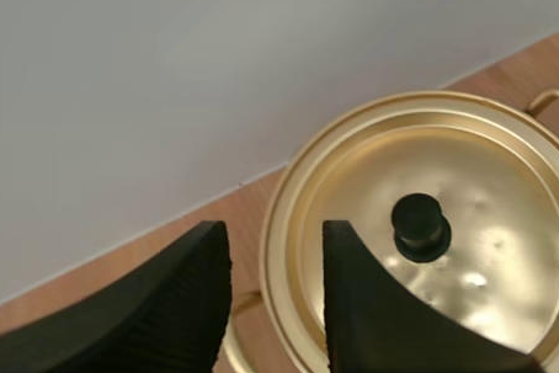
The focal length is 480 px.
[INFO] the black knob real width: 0.02 m
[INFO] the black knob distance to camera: 0.21 m
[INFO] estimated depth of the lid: 0.24 m
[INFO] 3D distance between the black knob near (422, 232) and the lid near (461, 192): 0.04 m
